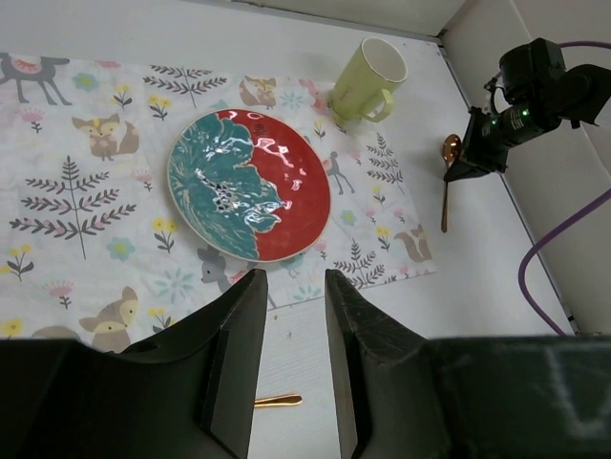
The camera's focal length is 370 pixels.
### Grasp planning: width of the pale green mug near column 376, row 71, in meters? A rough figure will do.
0.08 meters

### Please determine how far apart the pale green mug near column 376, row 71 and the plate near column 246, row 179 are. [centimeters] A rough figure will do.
24 centimeters

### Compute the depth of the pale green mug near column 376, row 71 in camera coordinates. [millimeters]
516 millimeters

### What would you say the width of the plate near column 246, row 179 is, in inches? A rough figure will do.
8 inches

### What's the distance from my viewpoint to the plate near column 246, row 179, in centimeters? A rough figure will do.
48 centimeters

